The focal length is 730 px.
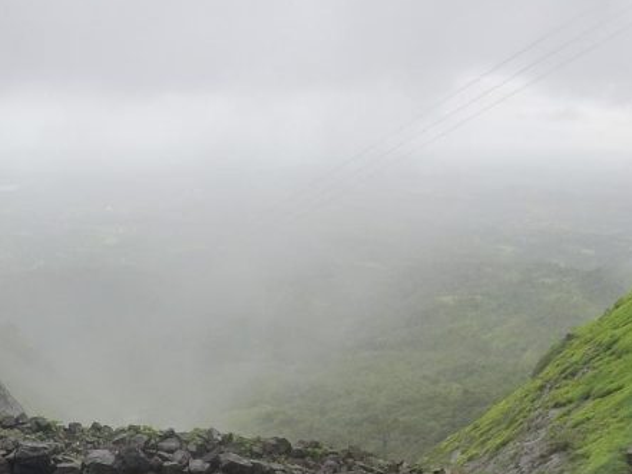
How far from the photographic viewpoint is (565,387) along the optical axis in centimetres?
3268

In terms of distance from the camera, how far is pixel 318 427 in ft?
258

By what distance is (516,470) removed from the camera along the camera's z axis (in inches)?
990

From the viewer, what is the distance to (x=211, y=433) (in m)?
16.4

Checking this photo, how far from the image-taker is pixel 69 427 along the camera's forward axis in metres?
16.7

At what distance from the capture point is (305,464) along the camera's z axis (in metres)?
15.3

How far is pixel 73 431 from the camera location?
1639 centimetres

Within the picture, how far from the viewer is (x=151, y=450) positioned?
50.2ft

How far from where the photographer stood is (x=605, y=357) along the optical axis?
106 feet
